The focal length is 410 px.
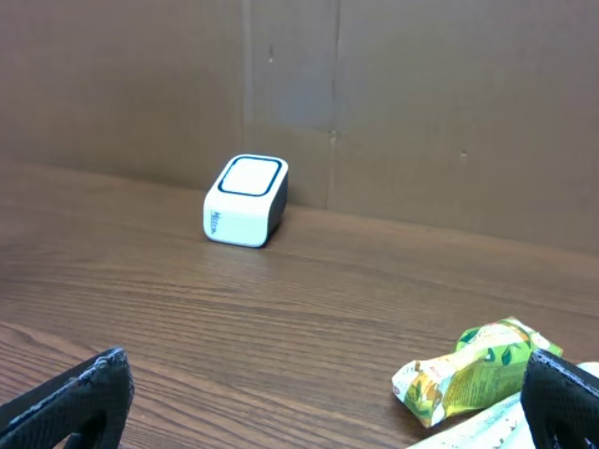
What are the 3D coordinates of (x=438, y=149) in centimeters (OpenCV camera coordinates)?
(20.5, -11.1, 58.3)

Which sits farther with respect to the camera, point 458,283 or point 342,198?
point 342,198

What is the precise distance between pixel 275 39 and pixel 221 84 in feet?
0.382

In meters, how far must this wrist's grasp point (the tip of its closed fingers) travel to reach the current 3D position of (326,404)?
0.242

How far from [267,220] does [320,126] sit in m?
0.193

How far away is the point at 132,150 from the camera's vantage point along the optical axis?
0.768m

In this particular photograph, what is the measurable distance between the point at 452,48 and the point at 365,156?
19.3cm

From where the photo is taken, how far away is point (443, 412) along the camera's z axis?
28.4cm

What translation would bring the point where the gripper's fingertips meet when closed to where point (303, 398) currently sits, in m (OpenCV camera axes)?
(-0.002, 0.103, 0.224)

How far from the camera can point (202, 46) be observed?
2.119ft

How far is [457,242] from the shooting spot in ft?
1.866

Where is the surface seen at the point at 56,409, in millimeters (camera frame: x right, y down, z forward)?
(-42, 32, 73)

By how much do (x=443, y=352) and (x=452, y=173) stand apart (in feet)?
1.017

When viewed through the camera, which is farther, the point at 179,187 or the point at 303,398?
the point at 179,187

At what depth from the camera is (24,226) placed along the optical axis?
57.9 centimetres

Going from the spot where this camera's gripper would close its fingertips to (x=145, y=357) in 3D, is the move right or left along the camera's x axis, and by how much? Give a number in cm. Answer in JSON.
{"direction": "left", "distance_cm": 13.8}

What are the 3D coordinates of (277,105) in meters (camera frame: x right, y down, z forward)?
(-0.033, -0.188, 0.640)

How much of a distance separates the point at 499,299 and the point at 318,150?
347 millimetres

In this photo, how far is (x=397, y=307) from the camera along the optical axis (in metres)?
0.427

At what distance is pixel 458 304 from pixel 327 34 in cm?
41.0

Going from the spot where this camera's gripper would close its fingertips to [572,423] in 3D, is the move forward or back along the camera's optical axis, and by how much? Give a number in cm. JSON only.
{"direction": "back", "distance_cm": 2.1}

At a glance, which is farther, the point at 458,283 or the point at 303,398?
the point at 458,283

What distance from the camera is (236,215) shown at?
535 millimetres

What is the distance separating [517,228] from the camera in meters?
0.587

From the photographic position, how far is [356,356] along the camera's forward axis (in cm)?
36.1

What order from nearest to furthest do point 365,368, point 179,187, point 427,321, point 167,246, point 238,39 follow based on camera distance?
point 365,368 → point 427,321 → point 167,246 → point 238,39 → point 179,187

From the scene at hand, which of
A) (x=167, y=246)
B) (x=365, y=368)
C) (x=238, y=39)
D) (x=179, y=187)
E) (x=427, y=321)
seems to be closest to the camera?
(x=365, y=368)
